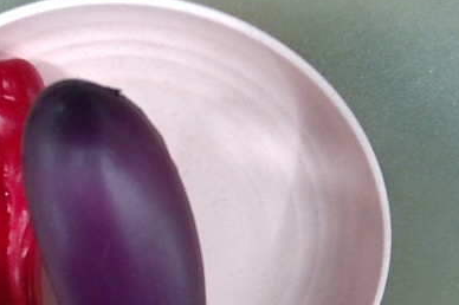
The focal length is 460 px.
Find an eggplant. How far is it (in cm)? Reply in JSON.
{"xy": [108, 199], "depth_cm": 10.2}
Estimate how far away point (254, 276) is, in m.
0.196
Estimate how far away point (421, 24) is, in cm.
16.3
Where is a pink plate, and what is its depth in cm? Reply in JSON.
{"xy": [273, 154], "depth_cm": 17.3}
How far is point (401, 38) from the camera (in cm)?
16.5
